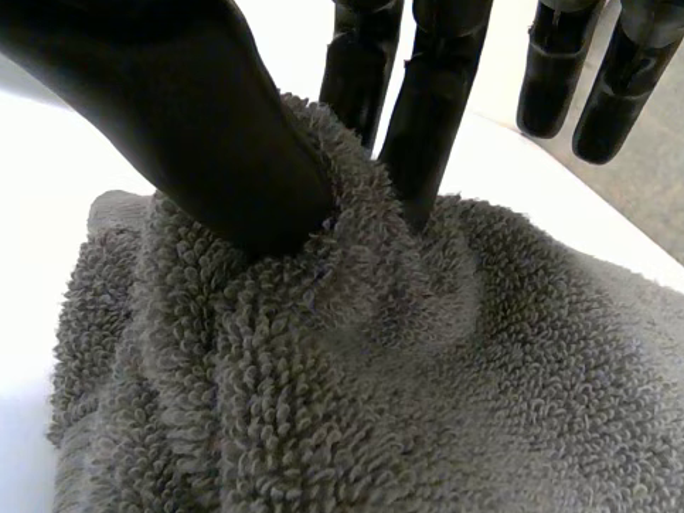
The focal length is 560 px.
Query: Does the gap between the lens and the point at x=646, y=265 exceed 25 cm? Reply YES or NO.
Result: YES
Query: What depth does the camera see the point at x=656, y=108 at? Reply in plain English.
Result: The depth is 73.5 cm.
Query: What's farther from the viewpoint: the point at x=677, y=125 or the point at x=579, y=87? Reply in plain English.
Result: The point at x=579, y=87 is farther.
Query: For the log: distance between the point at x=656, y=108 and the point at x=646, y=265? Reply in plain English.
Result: approx 27.4 cm
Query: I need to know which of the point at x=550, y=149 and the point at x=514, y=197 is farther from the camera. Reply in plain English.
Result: The point at x=550, y=149 is more distant.
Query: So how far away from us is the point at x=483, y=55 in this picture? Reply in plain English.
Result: That's 78.8 cm.
